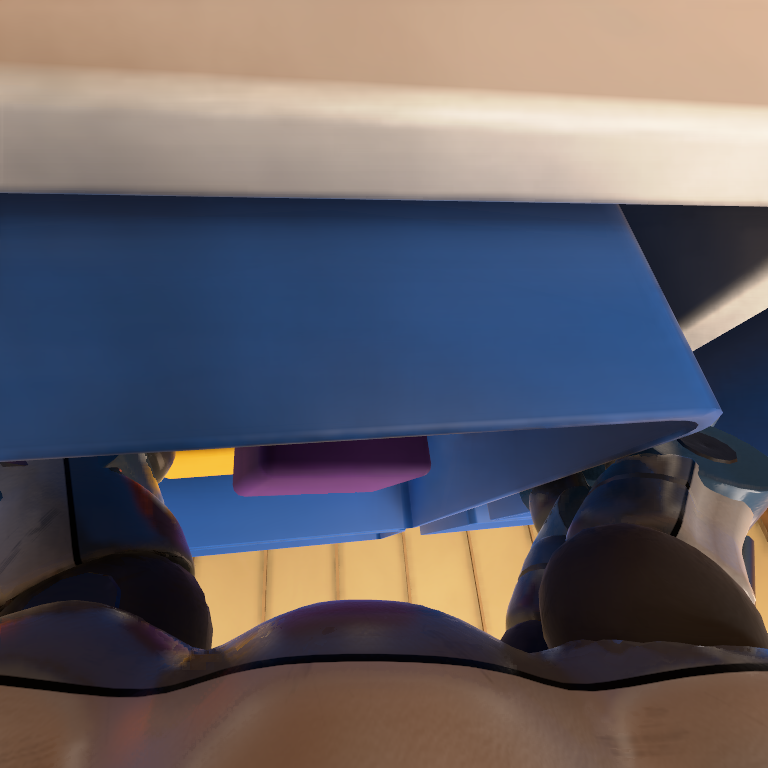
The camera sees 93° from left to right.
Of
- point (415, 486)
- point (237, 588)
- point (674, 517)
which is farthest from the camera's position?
point (237, 588)

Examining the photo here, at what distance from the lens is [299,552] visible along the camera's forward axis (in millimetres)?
1107

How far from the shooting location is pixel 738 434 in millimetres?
106

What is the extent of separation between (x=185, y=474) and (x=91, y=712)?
218 millimetres

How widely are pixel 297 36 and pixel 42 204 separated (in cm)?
4.1

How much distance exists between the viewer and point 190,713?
2.9 centimetres

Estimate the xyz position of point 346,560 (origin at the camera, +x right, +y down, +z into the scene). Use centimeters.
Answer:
(-11.5, 54.1, 111.0)

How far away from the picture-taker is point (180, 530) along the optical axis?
67mm

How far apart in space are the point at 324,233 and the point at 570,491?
0.086 m

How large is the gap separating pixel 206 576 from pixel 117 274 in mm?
1262

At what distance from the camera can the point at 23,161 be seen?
4.1 cm

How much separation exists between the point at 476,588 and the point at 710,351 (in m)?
1.189

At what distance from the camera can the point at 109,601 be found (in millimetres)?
47

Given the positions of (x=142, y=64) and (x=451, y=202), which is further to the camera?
(x=451, y=202)

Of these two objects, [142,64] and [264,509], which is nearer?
[142,64]

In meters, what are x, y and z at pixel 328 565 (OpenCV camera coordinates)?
(-0.169, 0.551, 1.099)

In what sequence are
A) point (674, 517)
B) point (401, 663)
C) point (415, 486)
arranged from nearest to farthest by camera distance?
point (401, 663) → point (674, 517) → point (415, 486)

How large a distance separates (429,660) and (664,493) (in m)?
0.046

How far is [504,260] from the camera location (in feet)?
0.176

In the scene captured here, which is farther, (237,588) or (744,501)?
(237,588)

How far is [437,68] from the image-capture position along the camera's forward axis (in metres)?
0.042

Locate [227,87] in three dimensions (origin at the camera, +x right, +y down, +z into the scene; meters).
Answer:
(-0.016, -0.031, 0.038)

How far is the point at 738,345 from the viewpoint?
4.12 inches
